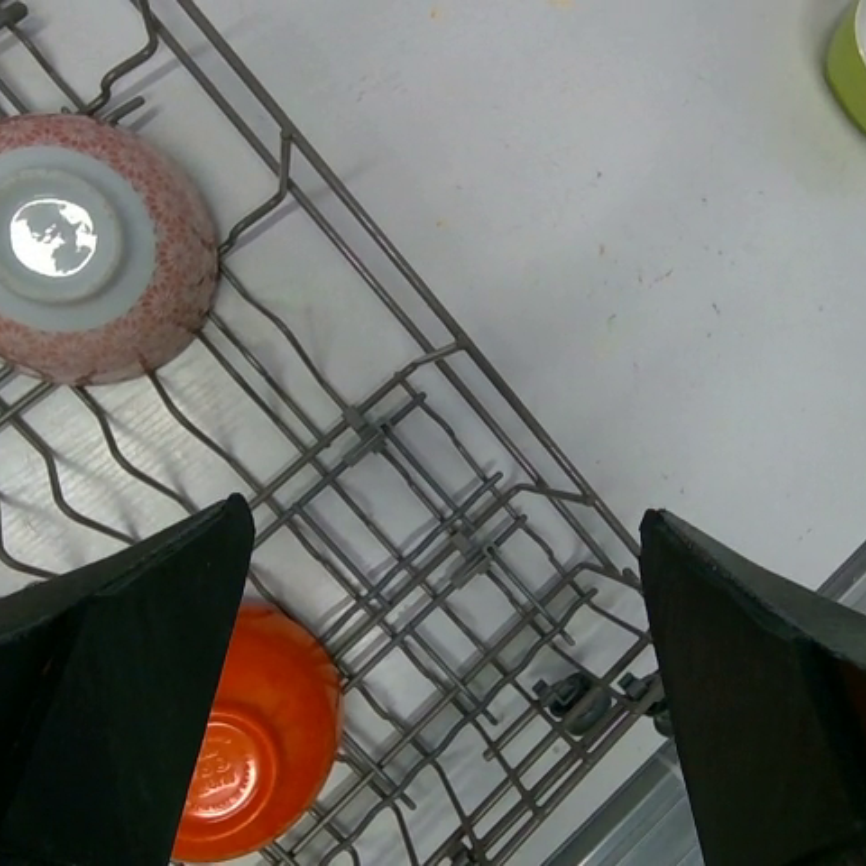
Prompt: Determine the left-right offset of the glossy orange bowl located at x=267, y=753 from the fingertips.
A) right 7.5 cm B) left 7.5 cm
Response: B

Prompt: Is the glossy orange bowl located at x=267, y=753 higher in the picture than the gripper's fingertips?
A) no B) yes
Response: A

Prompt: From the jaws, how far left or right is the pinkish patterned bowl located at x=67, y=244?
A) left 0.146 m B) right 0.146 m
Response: A

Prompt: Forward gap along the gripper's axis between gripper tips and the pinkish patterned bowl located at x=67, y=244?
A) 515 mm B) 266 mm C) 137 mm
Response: C

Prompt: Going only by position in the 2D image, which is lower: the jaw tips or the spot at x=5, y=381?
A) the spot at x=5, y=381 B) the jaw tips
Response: B

